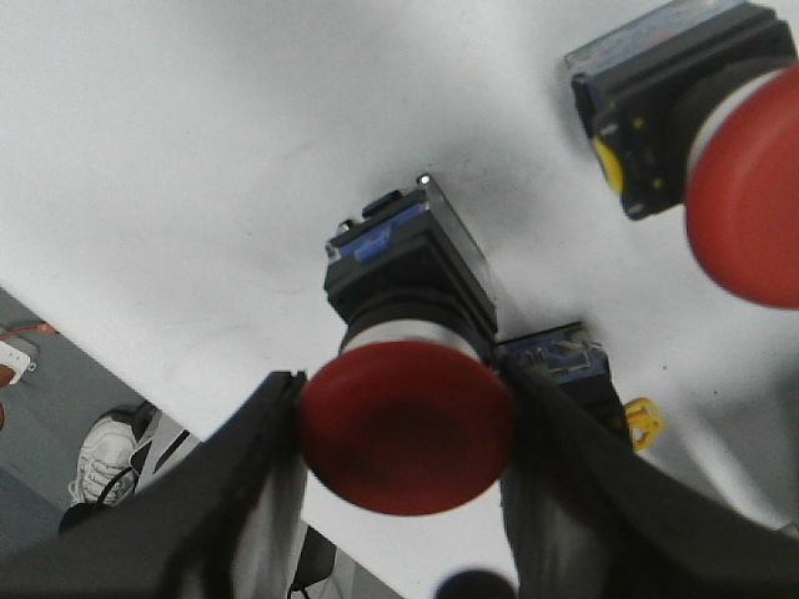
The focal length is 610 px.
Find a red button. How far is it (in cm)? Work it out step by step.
Position in the image: (408, 423)
Endpoints: (300, 428), (513, 428)
Apparent span = 513 - 300 = 213 px
Physical span: about 3.8 cm
Distance from the camera = focal length * physical span / apparent span = 610 * 3.8 / 213 = 10.9 cm
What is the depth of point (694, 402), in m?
0.20
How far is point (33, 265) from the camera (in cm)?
17.3
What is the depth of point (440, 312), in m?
0.13
